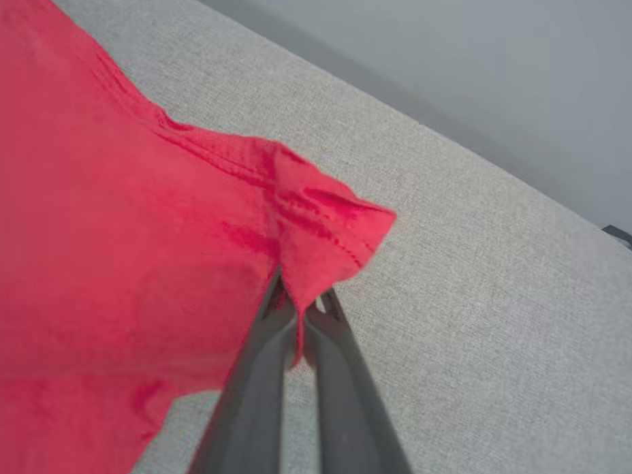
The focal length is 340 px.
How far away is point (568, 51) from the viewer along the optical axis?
1.002 feet

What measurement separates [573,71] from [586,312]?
223 millimetres

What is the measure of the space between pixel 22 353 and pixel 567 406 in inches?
12.87

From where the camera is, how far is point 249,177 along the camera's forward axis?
0.197m

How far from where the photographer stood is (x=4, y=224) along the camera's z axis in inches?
6.00

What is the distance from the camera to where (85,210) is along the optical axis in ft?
0.547

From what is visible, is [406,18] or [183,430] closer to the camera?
[183,430]

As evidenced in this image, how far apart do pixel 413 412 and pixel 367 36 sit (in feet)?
1.274

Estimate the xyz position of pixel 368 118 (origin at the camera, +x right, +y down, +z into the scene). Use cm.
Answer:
(3.7, -8.6, 24.5)

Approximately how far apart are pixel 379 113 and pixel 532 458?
0.830 feet

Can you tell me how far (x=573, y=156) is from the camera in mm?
404

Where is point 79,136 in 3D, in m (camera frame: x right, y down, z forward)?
(-0.133, -0.057, 0.174)

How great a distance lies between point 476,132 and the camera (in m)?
0.443

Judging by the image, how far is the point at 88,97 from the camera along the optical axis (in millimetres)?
181

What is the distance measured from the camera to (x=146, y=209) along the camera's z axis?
6.97 inches

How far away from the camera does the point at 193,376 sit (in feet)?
0.539

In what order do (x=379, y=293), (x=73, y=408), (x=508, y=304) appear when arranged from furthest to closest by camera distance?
1. (x=508, y=304)
2. (x=379, y=293)
3. (x=73, y=408)

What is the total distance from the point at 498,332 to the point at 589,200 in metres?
0.343

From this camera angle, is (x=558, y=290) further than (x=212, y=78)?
Yes

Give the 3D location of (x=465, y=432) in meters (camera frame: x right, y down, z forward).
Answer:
(0.091, 0.119, 0.208)

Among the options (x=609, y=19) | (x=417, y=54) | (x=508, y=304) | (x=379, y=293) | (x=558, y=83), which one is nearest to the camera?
(x=379, y=293)

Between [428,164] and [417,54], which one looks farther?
[417,54]

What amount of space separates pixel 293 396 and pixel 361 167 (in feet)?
0.484
